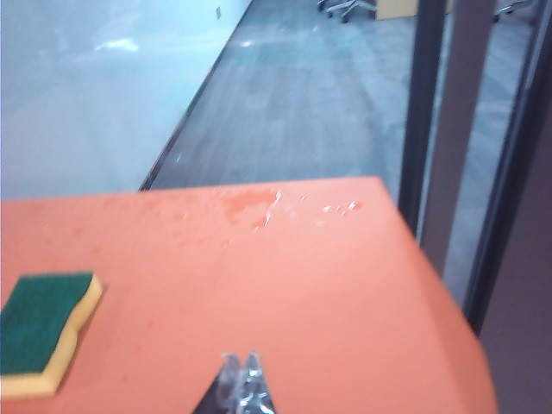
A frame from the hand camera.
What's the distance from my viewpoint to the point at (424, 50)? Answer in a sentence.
The camera sees the point at (424, 50) at a depth of 0.483 meters.

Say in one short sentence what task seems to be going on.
The robot or gripper seems to be set up to wipe a wet tabletop.

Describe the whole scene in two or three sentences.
An orange-red tabletop has a green and yellow sponge at its left side and some spilled liquid near its far edge. The tip of a gripper shows at the bottom of the view. Beyond the table are a grey floor, a pale glossy panel, dark vertical frames and the wheeled base of a chair.

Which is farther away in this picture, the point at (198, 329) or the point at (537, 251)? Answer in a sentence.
Checking the point at (198, 329) against the point at (537, 251), the farther from the camera turns out to be the point at (537, 251).

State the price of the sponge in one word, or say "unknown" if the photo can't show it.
Unknown

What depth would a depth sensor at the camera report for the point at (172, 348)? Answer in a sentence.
The z-distance from the camera to the point at (172, 348) is 0.322 meters.

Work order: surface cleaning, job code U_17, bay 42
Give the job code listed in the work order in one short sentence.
The job code is U_17.

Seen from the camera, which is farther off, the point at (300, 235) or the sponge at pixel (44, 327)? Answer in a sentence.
Comparing how far the point at (300, 235) and the sponge at pixel (44, 327) are from the camera, the farther is the point at (300, 235).

